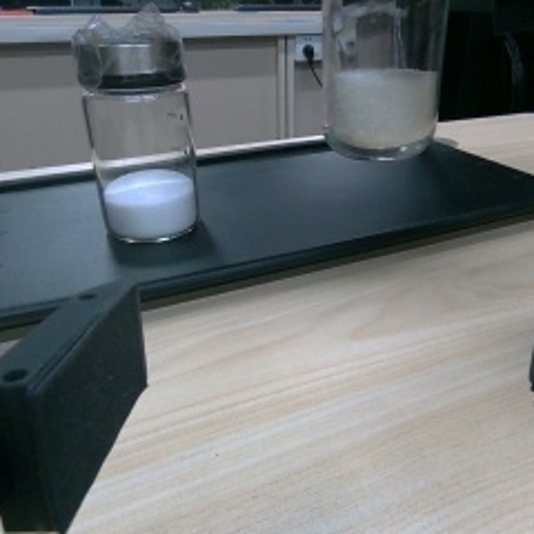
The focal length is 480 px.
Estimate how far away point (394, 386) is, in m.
0.190
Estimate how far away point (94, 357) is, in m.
0.076
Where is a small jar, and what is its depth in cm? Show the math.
Position in the image: (136, 103)
Endpoints: (129, 44), (152, 241)
Size in the image = √((152 - 129)² + (241 - 44)²) = 198 px
True size ≈ 10.3 cm
Distance = focal length · true size / size in the image = 480 · 10.3 / 198 = 25.0 cm
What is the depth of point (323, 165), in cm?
41.5
